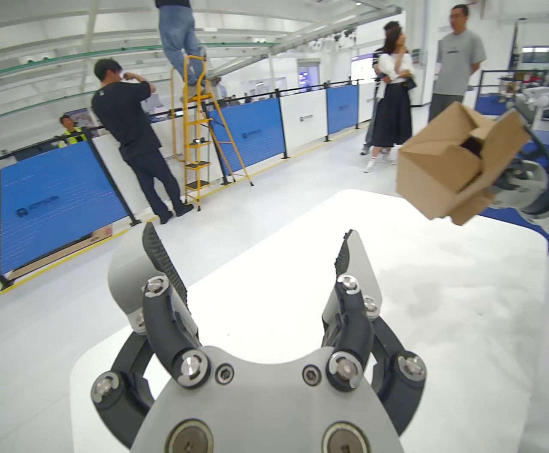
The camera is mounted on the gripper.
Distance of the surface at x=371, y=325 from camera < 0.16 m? yep
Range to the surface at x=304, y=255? 0.55 m
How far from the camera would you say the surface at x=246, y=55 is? 4.81 m
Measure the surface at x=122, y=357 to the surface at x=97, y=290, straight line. 2.06 m
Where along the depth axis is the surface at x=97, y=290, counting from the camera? 1.60 m
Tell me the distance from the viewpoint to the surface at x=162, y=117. 2.53 m
